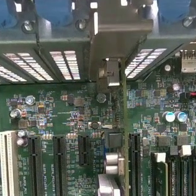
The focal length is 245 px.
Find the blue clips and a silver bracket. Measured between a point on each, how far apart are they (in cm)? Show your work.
Blue clips: pixel (52, 1), depth: about 8.0 cm
Silver bracket: pixel (115, 25), depth: about 8.7 cm
Difference across the image: about 2.2 cm
Depth difference = 8.7 - 8.0 = 0.7 cm
Straight-line distance = sqrt(difference across the image^2 + depth difference^2) = sqrt(2.2^2 + 0.7^2) = 2.3 cm
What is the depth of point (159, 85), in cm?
20.3
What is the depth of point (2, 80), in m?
0.179
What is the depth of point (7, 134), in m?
0.188
